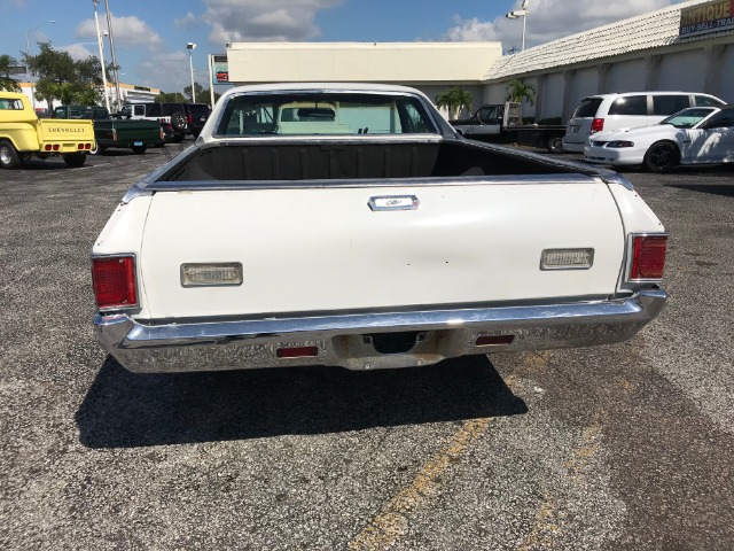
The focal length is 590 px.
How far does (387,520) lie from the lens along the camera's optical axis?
2.39 meters

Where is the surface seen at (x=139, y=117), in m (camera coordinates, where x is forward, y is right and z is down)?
(27.36, -10.51, -7.28)

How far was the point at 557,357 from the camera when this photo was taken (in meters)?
3.94

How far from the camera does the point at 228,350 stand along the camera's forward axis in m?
2.46

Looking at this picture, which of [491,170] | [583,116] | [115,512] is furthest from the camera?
[583,116]

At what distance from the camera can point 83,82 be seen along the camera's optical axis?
6638cm

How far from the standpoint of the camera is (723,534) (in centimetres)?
229

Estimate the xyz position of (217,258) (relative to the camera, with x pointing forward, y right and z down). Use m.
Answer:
(2.37, -0.60, -0.07)

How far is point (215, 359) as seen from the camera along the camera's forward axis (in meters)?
2.48

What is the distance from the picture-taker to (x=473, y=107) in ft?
147

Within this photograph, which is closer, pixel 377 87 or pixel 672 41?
pixel 377 87

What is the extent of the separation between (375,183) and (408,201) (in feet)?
0.53

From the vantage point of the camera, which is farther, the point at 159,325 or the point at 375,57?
the point at 375,57

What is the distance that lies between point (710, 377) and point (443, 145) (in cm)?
239

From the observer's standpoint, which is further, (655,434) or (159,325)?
(655,434)

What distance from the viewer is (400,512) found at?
2.44m

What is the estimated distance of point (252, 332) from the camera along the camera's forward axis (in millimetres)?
2436

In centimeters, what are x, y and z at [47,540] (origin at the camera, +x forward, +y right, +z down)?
(227, -122, 101)

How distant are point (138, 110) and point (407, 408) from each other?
92.4 feet

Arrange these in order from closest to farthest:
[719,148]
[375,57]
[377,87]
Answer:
[377,87], [719,148], [375,57]

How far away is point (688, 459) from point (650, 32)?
81.2 feet

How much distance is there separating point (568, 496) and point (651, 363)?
5.42ft

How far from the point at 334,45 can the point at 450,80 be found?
9.35 metres
